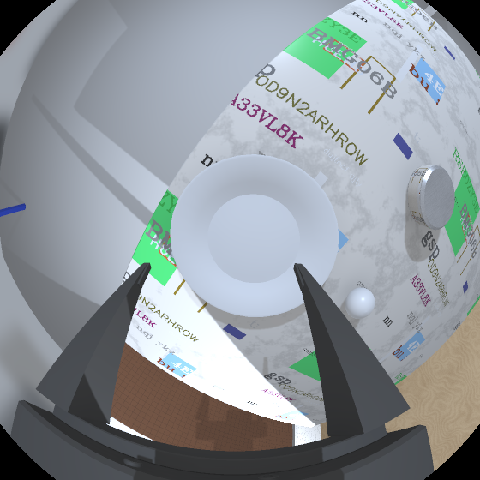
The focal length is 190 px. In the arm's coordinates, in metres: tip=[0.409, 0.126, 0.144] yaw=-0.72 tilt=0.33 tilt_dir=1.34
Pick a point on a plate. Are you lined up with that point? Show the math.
Plate: at (253, 234)
Going straight down, the gripper lands at: (242, 226)
Offset right in the picture ≈ 0.011 m
Offset up in the picture ≈ -0.009 m
Picture right, in the arm's axes = (cos(yaw), sin(yaw)) = (cos(-0.72), sin(-0.72)) = (0.752, -0.659)
Picture up, in the arm's axes = (-sin(yaw), cos(yaw)) = (0.659, 0.752)
Move = offset right · picture right + offset up · picture up = 0.011 · (0.752, -0.659) + (-0.009) · (0.659, 0.752) = (0.002, -0.014) m
Goal = tip + move = (0.409, 0.126) + (0.002, -0.014) = (0.411, 0.112) m
Length of the move = √(0.002² + (-0.014)²) = 0.014 m
Lined up (within 0.02 m)? 0.014 < 0.02, so yes
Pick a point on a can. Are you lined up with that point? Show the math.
Can: at (430, 196)
Going straight down, the gripper lands at: (242, 226)
Offset right in the picture ≈ 0.235 m
Offset up in the picture ≈ 0.060 m
Picture right, in the arm's axes = (cos(yaw), sin(yaw)) = (cos(-0.72), sin(-0.72)) = (0.752, -0.659)
Picture up, in the arm's axes = (-sin(yaw), cos(yaw)) = (0.659, 0.752)
Move = offset right · picture right + offset up · picture up = 0.235 · (0.752, -0.659) + 0.060 · (0.659, 0.752) = (0.216, -0.110) m
Goal = tip + move = (0.409, 0.126) + (0.216, -0.110) = (0.625, 0.016) m
Length of the move = √(0.216² + (-0.110)²) = 0.242 m
Lined up (within 0.02 m)? 0.242 ≥ 0.02, so no
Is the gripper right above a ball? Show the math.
Ball: at (359, 303)
Going straight down, the gripper lands at: (242, 226)
Offset right in the picture ≈ 0.150 m
Offset up in the picture ≈ -0.080 m
Picture right, in the arm's axes = (cos(yaw), sin(yaw)) = (cos(-0.72), sin(-0.72)) = (0.752, -0.659)
Picture up, in the arm's axes = (-sin(yaw), cos(yaw)) = (0.659, 0.752)
Move = offset right · picture right + offset up · picture up = 0.150 · (0.752, -0.659) + (-0.080) · (0.659, 0.752) = (0.060, -0.159) m
Goal = tip + move = (0.409, 0.126) + (0.060, -0.159) = (0.469, -0.033) m
Length of the move = √(0.060² + (-0.159)²) = 0.170 m
Lined up (within 0.02 m)? 0.170 ≥ 0.02, so no
